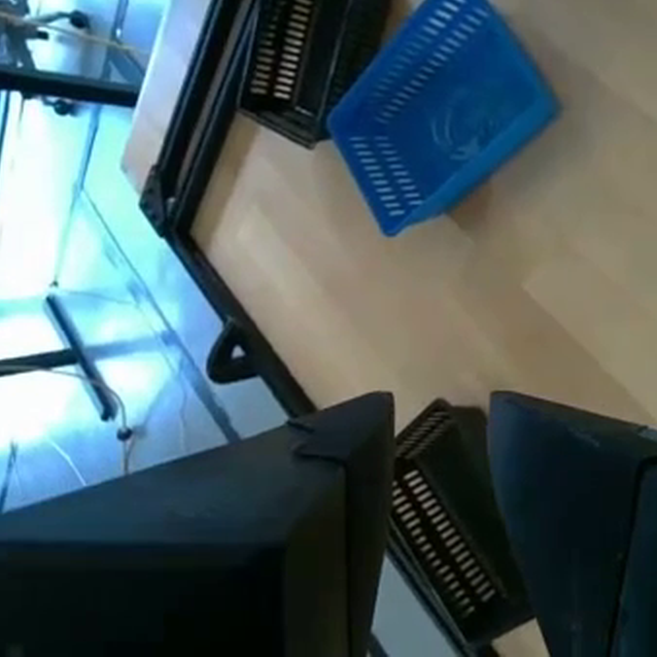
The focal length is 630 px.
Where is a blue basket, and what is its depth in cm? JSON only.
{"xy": [448, 103], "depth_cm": 48.6}
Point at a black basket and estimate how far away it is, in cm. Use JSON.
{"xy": [323, 16], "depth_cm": 56.1}
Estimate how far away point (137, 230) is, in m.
2.804
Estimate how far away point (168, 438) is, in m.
2.757
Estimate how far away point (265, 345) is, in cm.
68.2
